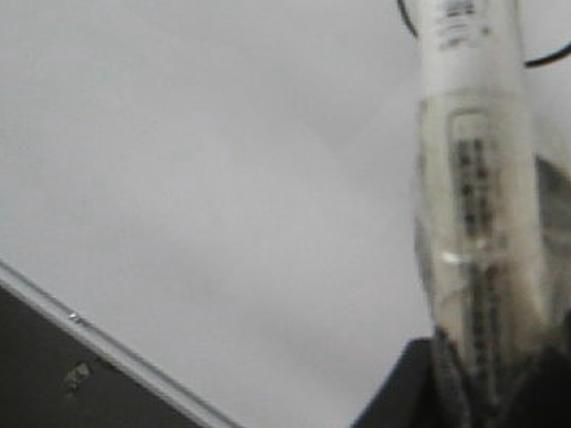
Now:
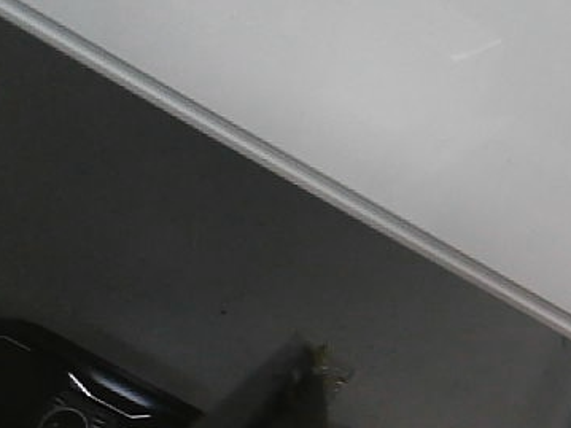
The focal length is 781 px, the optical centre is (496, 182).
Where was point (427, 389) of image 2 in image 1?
out of view
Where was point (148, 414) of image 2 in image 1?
out of view
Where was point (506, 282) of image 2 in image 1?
out of view
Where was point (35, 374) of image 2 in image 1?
out of view
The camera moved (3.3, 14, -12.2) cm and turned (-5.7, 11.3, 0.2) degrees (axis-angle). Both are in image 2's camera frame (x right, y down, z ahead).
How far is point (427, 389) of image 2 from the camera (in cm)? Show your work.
In image 1: out of view, so can't triangulate
Depth ≈ 111.1 cm
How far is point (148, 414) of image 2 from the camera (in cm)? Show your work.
In image 1: out of view, so can't triangulate
Depth ≈ 94.2 cm
